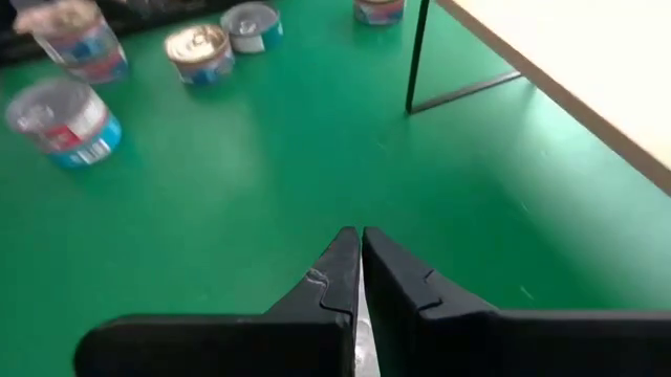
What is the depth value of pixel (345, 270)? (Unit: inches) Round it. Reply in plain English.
The estimated depth of pixel (345, 270) from the camera is 3 inches.

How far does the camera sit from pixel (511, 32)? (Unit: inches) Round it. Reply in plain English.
Pixel (511, 32) sits 9 inches from the camera.

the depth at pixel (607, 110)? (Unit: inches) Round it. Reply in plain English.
Seen from the camera, pixel (607, 110) lies at a depth of 7 inches.

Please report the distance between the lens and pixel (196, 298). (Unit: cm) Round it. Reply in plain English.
From where the picture was taken, pixel (196, 298) is about 29 centimetres away.

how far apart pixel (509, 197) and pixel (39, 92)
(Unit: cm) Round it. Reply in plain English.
The distance separating pixel (509, 197) and pixel (39, 92) is roughly 51 centimetres.

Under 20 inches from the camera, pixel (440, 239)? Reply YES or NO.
YES

